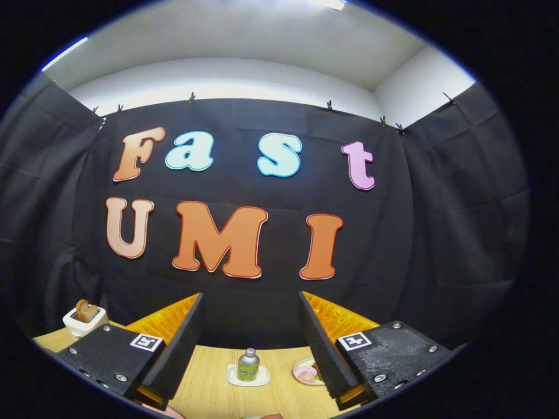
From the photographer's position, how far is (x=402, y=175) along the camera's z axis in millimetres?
934

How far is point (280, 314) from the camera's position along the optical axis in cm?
69.8

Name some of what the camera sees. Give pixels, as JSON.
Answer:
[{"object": "wooden table", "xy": [208, 390]}, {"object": "white square coaster", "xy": [233, 377]}]

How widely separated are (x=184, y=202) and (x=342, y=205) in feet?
2.233

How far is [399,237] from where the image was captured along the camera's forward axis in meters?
0.858

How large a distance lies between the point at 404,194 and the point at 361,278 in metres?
0.579

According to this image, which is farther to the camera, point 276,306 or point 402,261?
point 402,261

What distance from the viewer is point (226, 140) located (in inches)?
31.70

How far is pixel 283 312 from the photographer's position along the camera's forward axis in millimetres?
701

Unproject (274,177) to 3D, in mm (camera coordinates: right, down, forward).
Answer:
(-19, -157, 801)

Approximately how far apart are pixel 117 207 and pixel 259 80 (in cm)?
128.7

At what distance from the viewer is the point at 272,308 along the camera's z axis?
69.8 cm

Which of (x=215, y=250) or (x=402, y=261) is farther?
(x=402, y=261)

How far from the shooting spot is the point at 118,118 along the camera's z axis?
74.4 cm

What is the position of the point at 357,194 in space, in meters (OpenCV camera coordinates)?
(0.375, -0.086, 0.855)

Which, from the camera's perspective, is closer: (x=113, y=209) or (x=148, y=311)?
(x=148, y=311)

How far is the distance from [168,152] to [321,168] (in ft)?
2.357

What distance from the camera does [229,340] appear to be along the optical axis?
638 mm
